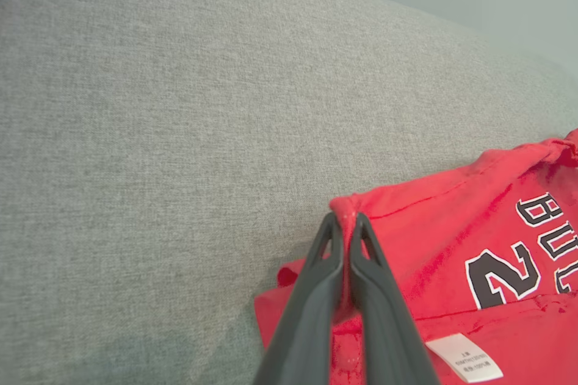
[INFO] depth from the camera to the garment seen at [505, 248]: 23.7cm
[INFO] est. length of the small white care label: 3.4cm
